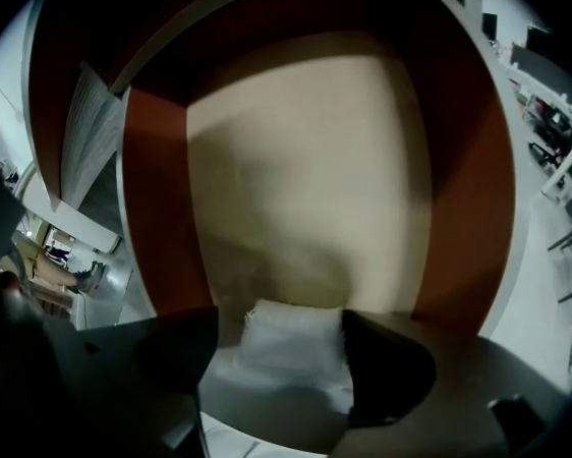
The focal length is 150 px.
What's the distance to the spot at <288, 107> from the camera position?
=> It's roughly 8.5 cm from the lens.
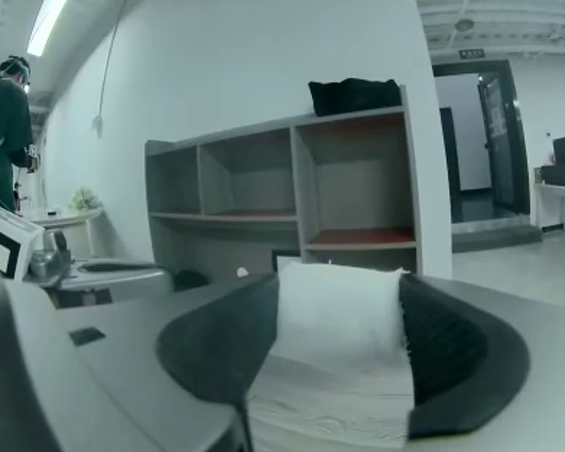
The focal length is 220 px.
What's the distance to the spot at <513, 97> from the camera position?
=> It's roughly 154.9 cm from the lens.
